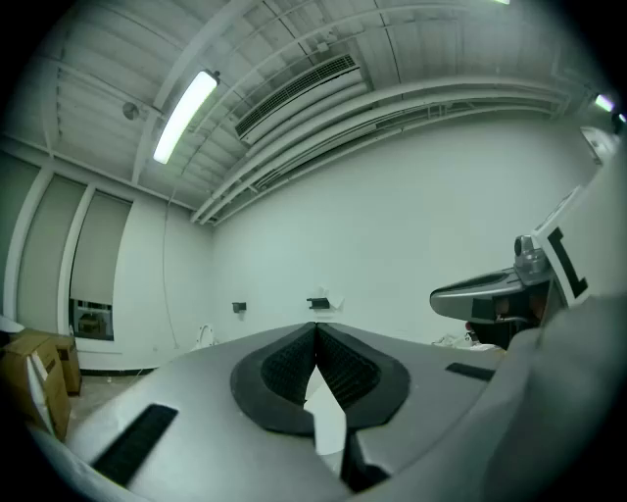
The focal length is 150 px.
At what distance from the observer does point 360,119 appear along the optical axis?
1.062m

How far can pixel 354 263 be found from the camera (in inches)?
47.01

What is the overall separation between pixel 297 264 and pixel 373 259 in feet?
2.368

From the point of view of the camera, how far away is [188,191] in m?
1.923

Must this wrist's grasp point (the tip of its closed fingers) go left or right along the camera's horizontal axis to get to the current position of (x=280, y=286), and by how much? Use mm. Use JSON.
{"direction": "left", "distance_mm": 359}

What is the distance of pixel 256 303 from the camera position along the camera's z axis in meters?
1.617

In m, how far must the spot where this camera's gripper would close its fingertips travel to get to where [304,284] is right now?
1.294

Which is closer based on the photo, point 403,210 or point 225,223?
point 403,210

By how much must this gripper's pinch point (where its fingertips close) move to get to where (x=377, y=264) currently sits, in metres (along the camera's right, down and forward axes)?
(0.485, 0.054, 0.992)

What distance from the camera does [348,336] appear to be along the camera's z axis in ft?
0.275

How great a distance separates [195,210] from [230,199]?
2.920 feet

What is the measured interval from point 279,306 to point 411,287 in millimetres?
1216

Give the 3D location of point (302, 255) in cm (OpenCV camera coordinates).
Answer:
(-12.1, 4.9, 145.0)

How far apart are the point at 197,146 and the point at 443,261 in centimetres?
275.4

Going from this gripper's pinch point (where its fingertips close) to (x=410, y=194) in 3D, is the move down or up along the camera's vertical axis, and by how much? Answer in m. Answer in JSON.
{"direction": "up", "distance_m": 0.522}

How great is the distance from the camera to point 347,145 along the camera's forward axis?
1404 millimetres

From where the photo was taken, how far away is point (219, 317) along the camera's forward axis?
6.308ft

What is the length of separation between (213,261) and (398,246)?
2749mm

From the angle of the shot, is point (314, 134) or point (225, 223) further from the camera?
point (225, 223)

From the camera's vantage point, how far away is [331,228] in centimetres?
135.9

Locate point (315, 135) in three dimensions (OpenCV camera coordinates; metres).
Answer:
(0.014, -1.125, 1.242)

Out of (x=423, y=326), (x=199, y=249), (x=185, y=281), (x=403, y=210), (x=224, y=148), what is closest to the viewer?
(x=423, y=326)

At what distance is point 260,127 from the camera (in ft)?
3.798

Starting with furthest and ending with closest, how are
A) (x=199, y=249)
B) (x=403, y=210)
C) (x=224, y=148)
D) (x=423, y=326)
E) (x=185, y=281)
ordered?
(x=199, y=249) > (x=185, y=281) > (x=224, y=148) > (x=403, y=210) > (x=423, y=326)

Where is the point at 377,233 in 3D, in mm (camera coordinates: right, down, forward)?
(514, -135, 1149)

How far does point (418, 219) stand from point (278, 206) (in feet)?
4.925

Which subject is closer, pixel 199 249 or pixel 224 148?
pixel 224 148
